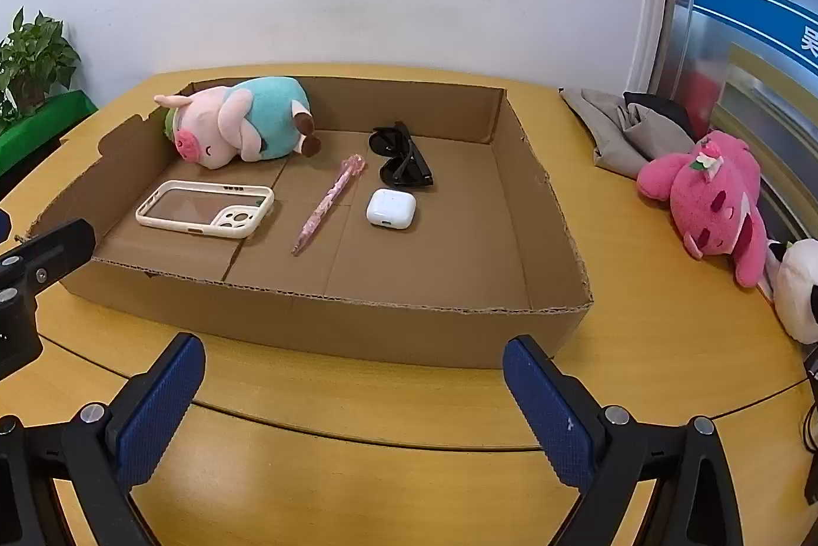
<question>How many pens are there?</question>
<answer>One</answer>
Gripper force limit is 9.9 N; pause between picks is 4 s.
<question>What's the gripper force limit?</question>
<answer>9.9 N</answer>
<question>how far is it the shallow cardboard box at <542, 202> to the pink pen at <330, 202>
Round it.</question>
<answer>~8 in</answer>
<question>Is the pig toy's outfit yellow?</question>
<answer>No, it's light blue.</answer>
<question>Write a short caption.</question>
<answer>A cardboard box on a wooden table holds a plush pig and several small everyday items.</answer>
